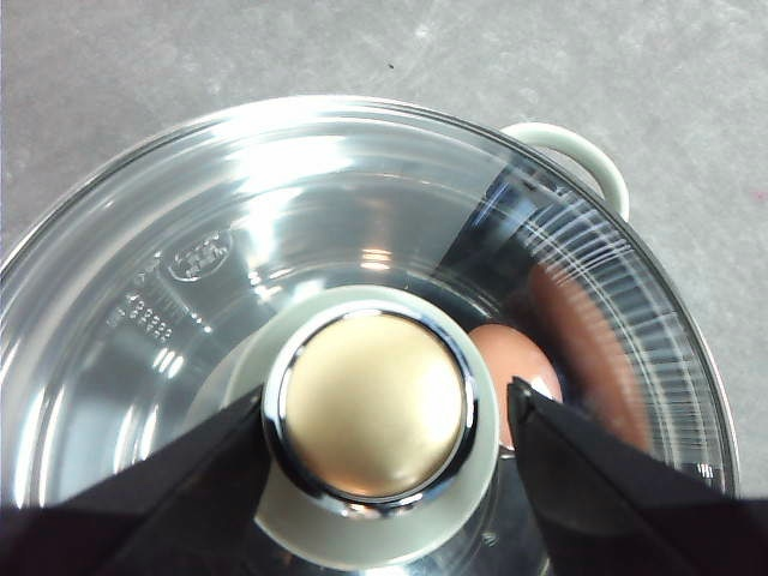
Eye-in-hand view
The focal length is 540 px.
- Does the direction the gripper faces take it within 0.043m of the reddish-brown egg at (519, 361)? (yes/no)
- no
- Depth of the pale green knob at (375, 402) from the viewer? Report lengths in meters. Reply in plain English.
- 0.118m, roughly.
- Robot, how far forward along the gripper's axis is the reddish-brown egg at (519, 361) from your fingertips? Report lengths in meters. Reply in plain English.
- Around 0.102m forward.
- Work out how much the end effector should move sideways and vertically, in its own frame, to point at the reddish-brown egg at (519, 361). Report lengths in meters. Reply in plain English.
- Shift 0.057m right and 0.045m down.
